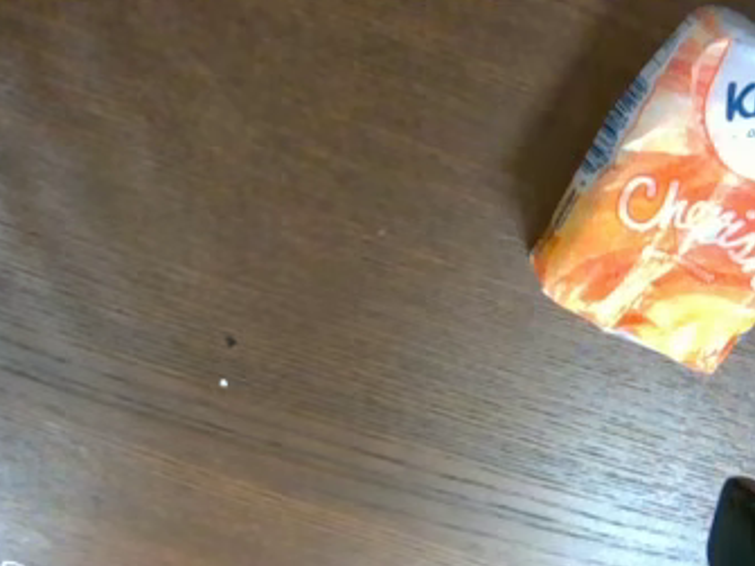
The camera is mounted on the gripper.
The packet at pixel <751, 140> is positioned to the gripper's right.
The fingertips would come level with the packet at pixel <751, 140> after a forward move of 3.3 in.
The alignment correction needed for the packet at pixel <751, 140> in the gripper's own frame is 3.4 in right and 1.1 in up.
